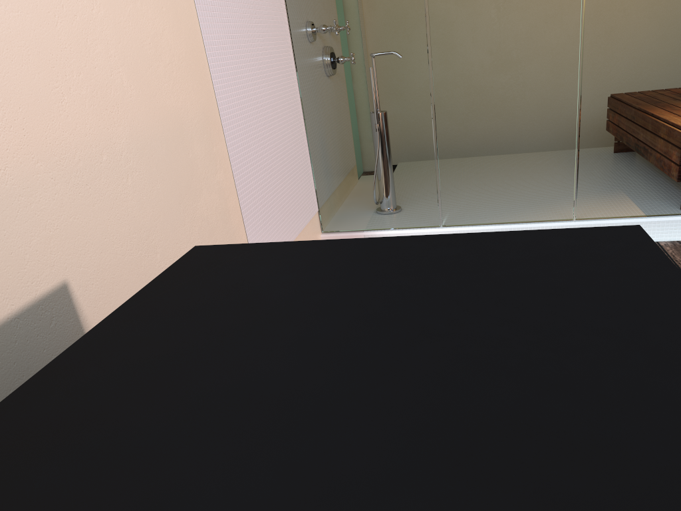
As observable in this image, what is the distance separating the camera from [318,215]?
10.8ft

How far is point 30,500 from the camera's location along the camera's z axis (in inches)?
20.2

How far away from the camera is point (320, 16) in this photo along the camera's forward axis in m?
2.87

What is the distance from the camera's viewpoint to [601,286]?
77cm

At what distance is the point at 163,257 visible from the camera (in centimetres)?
165

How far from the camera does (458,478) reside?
0.48 metres

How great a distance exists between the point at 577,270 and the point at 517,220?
237 cm

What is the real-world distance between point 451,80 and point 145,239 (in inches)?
74.6

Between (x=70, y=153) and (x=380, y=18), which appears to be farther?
(x=380, y=18)

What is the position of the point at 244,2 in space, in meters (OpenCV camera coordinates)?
(-0.38, -1.10, 2.36)

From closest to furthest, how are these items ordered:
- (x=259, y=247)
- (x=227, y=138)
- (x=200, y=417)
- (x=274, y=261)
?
(x=200, y=417) < (x=274, y=261) < (x=259, y=247) < (x=227, y=138)

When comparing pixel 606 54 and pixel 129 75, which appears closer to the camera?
pixel 129 75

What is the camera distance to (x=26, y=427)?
24.4 inches

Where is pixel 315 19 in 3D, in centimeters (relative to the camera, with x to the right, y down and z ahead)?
(-12, -127, 288)

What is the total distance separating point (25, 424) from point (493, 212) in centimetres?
278

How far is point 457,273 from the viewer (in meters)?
0.87

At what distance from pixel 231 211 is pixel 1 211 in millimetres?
1067

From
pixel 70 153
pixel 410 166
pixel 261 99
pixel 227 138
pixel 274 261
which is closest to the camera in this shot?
pixel 274 261

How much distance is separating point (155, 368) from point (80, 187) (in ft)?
2.53

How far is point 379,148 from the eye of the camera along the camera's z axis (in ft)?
10.1

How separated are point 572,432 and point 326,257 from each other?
56 cm

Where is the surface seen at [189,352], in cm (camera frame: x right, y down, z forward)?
(-19, 9, 73)

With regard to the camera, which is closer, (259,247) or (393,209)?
(259,247)
